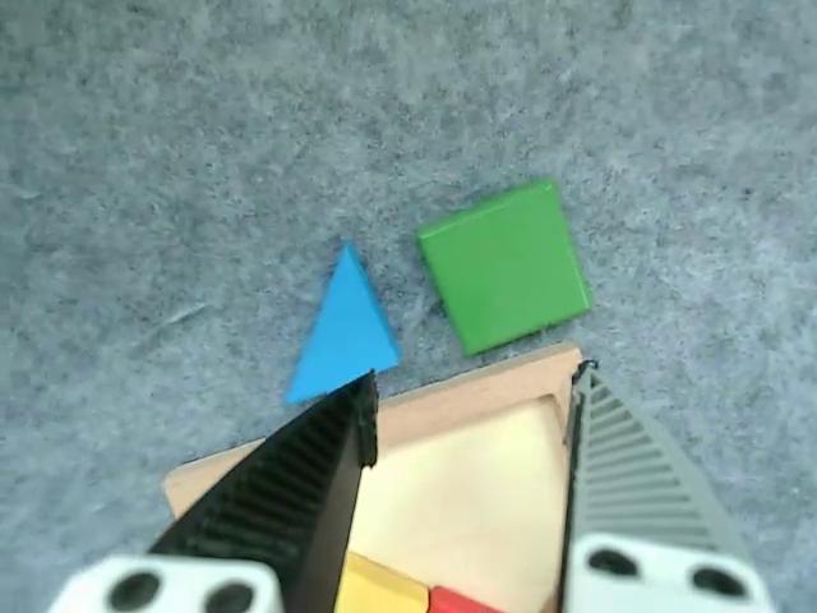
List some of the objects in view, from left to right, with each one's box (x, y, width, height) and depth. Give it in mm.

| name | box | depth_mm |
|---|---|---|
| wooden tray | [163, 344, 418, 269] | 168 |
| blue triangle block | [286, 243, 112, 161] | 151 |
| green square block | [417, 181, 175, 173] | 144 |

